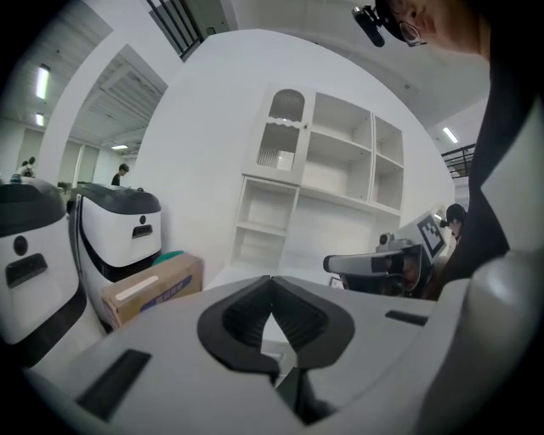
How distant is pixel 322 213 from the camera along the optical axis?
88.0 cm

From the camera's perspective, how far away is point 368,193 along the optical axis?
61.7cm

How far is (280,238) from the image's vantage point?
891mm

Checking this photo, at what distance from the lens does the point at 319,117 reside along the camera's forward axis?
0.812 m

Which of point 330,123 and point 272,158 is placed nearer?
point 272,158

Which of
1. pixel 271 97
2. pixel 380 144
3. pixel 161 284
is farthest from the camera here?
pixel 380 144

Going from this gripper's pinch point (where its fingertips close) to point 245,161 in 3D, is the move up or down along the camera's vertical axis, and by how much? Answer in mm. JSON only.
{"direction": "up", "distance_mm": 328}

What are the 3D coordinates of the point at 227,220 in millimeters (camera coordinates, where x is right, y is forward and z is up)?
(-321, 897, -32)

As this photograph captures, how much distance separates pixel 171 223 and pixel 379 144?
74.52 inches

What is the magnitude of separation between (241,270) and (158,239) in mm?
685

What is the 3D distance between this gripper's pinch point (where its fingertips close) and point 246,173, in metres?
0.584

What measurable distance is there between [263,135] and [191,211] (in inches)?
29.76

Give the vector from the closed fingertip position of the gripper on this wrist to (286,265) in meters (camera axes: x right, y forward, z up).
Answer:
(0.094, 0.780, -0.305)

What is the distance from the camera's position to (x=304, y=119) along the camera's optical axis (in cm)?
59.1

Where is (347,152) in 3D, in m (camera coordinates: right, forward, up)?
(0.485, 0.708, 0.410)

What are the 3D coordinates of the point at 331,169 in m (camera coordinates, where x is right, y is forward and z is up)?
(0.429, 0.854, 0.339)

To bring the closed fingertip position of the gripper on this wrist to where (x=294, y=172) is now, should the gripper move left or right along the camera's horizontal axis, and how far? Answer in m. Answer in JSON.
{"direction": "right", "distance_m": 0.103}

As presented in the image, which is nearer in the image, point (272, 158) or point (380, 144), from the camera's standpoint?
point (272, 158)

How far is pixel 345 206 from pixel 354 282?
0.860 m

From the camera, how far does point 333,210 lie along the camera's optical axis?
0.877m

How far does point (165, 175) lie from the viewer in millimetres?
909

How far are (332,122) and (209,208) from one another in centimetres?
116.8

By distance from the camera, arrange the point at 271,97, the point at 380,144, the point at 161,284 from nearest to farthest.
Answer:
the point at 161,284
the point at 271,97
the point at 380,144

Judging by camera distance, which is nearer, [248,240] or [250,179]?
[250,179]

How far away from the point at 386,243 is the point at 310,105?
798 millimetres

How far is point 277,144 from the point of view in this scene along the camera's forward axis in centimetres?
61.2

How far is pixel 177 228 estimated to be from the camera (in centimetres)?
91.6
